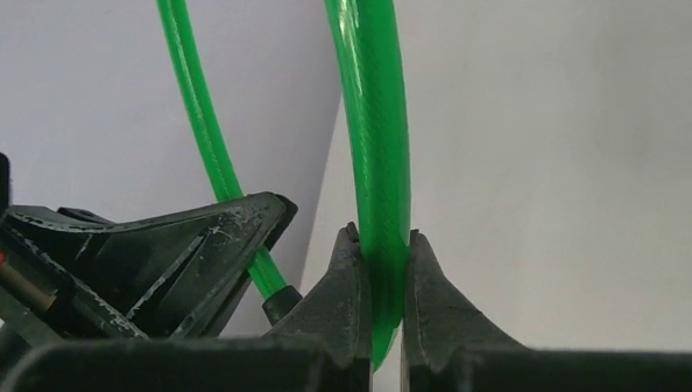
Okay, the surface at x=58, y=226 versus the surface at x=333, y=132: which one's closer to the camera? -> The surface at x=58, y=226.
What depth does the camera see the surface at x=654, y=327 at (centimeters)? Roughly is fine. Don't use digits. -> Thirty-one centimetres.
Where along the depth axis is the surface at x=691, y=271, counting from the camera (centimeters)? Roughly is fine. Don't use digits. -> Thirty centimetres.
Say the depth of the surface at x=622, y=189. (Unit: centimeters) Roughly is fine. Don't use digits. -> Thirty-five centimetres.
Please tell me the depth of the surface at x=154, y=125 as seen from the camera. (Unit: centimeters) Roughly is fine. Don't use digits. -> Sixty-five centimetres.
What depth would a depth sensor at the camera report for the surface at x=211, y=200 (centimeters)? Roughly is fine. Don't use digits. -> Sixty-nine centimetres.
I'd like to know the distance between the surface at x=58, y=226 and the surface at x=622, y=189. (Unit: centimeters) Roughly is fine. Don't use digits. -> Thirty-five centimetres.
